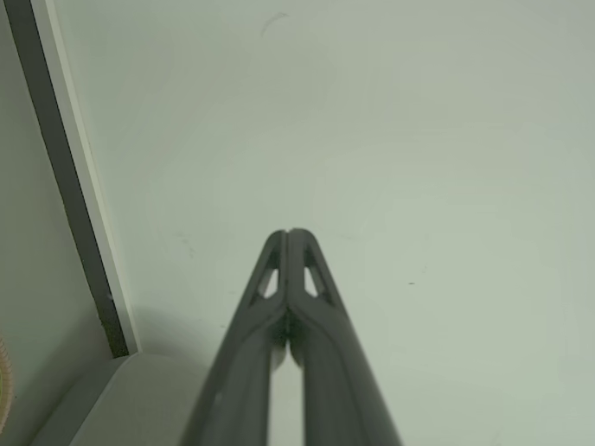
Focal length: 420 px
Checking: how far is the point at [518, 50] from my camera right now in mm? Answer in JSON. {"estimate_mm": 446}
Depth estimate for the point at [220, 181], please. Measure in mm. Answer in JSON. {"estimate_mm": 678}
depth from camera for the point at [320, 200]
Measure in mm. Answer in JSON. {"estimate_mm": 594}
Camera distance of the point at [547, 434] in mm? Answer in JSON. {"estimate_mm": 714}
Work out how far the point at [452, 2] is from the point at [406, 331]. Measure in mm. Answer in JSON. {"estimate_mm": 458}
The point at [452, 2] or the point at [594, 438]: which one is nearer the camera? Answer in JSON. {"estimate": "point at [452, 2]"}
